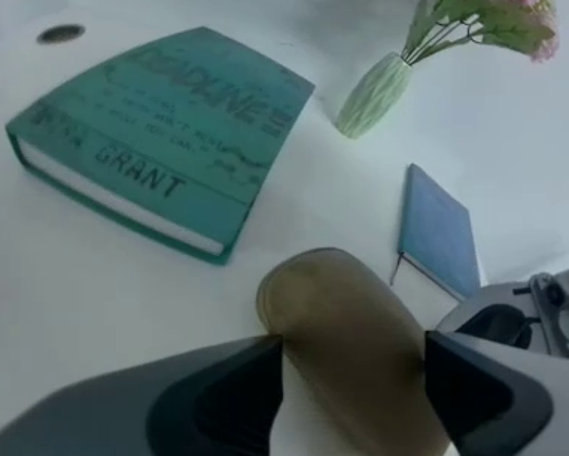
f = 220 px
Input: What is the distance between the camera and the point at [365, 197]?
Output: 23.8 cm
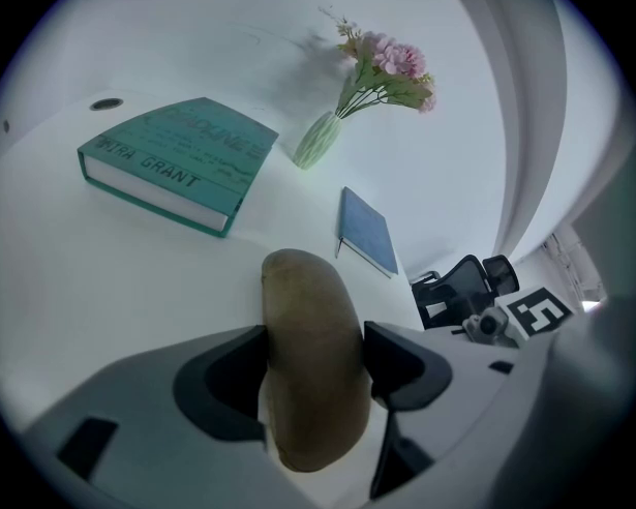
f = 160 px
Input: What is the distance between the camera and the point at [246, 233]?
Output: 14.7 cm
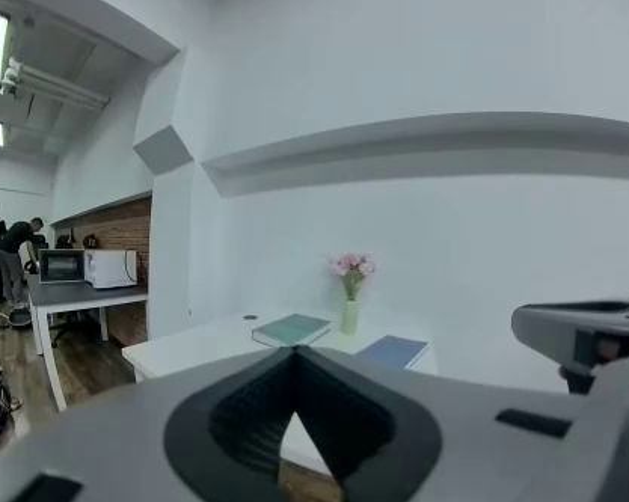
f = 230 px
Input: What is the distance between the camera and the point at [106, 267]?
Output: 106.9 cm
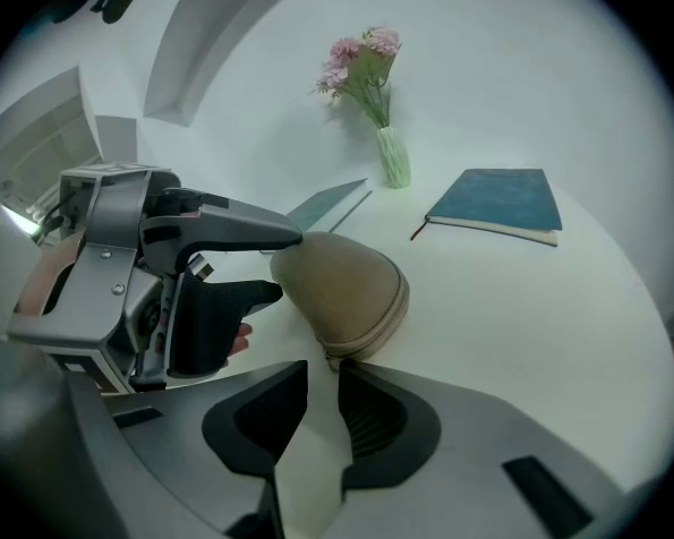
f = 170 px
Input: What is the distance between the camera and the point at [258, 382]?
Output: 7.2 cm
